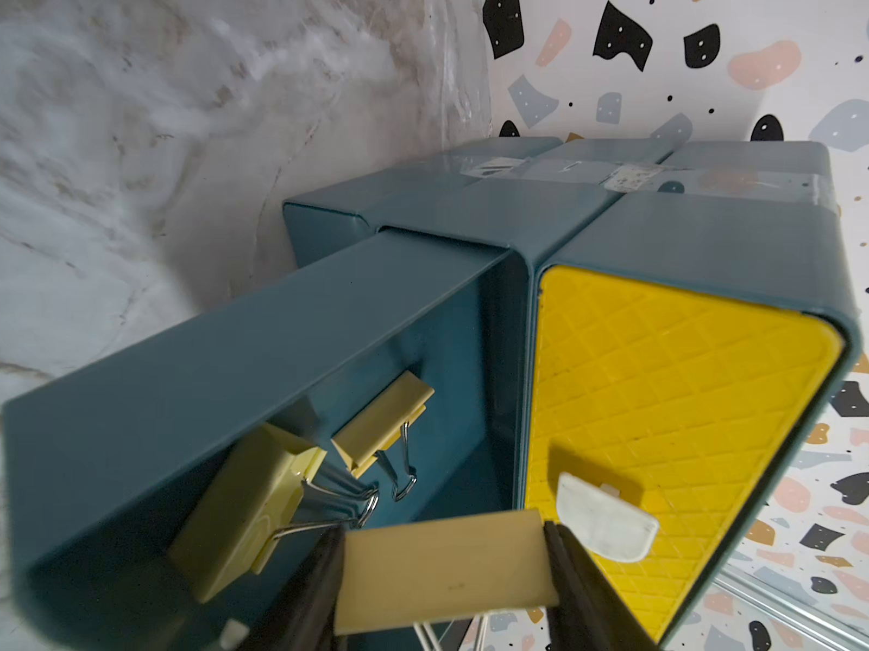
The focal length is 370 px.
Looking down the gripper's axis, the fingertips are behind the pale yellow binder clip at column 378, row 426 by 80mm.
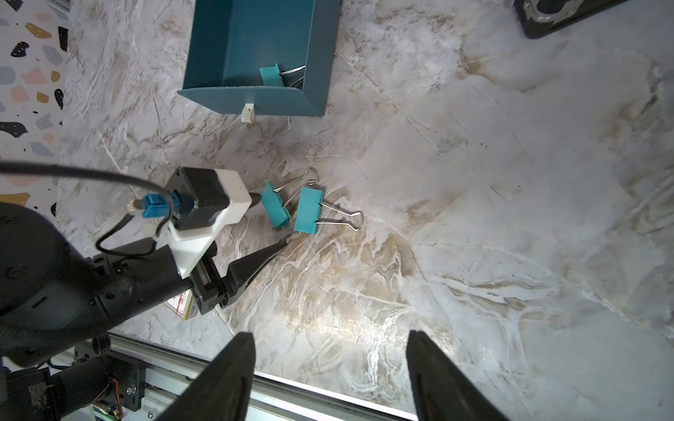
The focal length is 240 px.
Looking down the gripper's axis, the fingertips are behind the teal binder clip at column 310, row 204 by 190mm.
